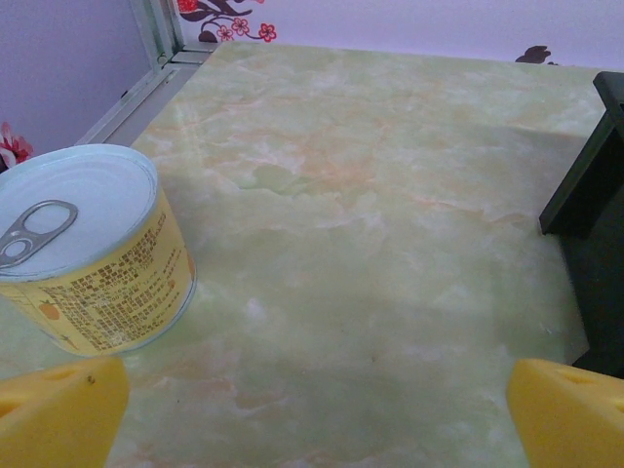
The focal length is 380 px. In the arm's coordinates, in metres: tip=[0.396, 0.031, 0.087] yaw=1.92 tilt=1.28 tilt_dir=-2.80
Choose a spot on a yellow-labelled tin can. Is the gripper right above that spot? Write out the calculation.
Yellow-labelled tin can: pixel (89, 249)
Spot straight below the gripper: (316, 441)
Offset right in the image ≈ -0.081 m
Offset up in the image ≈ 0.044 m
Image right, in the arm's axes = (cos(yaw), sin(yaw)) = (cos(1.92), sin(1.92)) = (-0.342, 0.940)
Image up, in the arm's axes = (-sin(yaw), cos(yaw)) = (-0.940, -0.342)
Move = offset right · image right + offset up · image up = -0.081 · (-0.342, 0.940) + 0.044 · (-0.940, -0.342) = (-0.014, -0.091) m
New position = tip + move = (0.396, 0.031) + (-0.014, -0.091) = (0.382, -0.060) m
Distance to move = √((-0.014)² + (-0.091)²) = 0.092 m
Lined up (within 0.02 m)? 0.092 ≥ 0.02, so no
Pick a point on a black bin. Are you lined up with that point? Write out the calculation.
Black bin: pixel (585, 186)
Spot straight below the gripper: (316, 441)
Offset right in the image ≈ 0.133 m
Offset up in the image ≈ 0.106 m
Image right, in the arm's axes = (cos(yaw), sin(yaw)) = (cos(1.92), sin(1.92)) = (-0.342, 0.940)
Image up, in the arm's axes = (-sin(yaw), cos(yaw)) = (-0.940, -0.342)
Move = offset right · image right + offset up · image up = 0.133 · (-0.342, 0.940) + 0.106 · (-0.940, -0.342) = (-0.145, 0.089) m
New position = tip + move = (0.396, 0.031) + (-0.145, 0.089) = (0.251, 0.120) m
Distance to move = √((-0.145)² + 0.089²) = 0.170 m
Lined up (within 0.02 m)? 0.170 ≥ 0.02, so no
